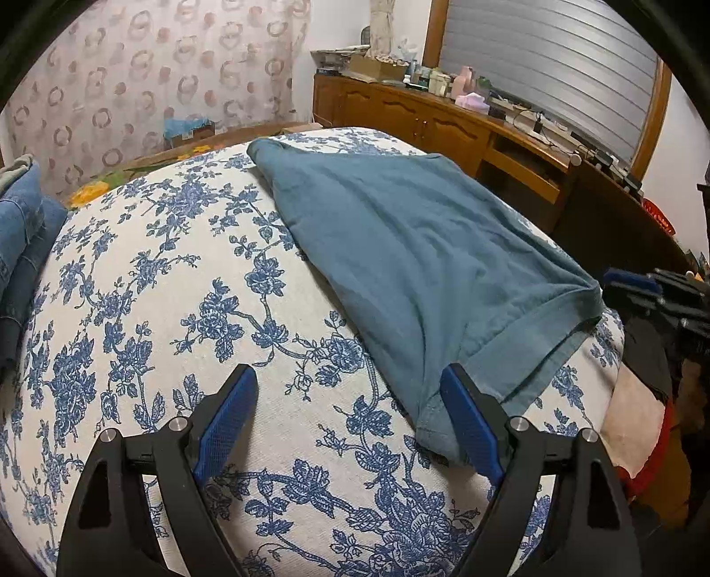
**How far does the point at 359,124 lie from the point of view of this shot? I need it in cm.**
approx. 151.5 cm

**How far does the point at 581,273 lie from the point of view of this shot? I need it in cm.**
approx. 17.4 cm

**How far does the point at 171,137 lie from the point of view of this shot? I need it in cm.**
approx. 119.2 cm

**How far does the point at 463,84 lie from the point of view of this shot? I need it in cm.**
approx. 103.4 cm

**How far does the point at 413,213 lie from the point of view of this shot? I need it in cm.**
approx. 19.6 cm

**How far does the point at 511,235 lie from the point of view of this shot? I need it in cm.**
approx. 19.4 cm

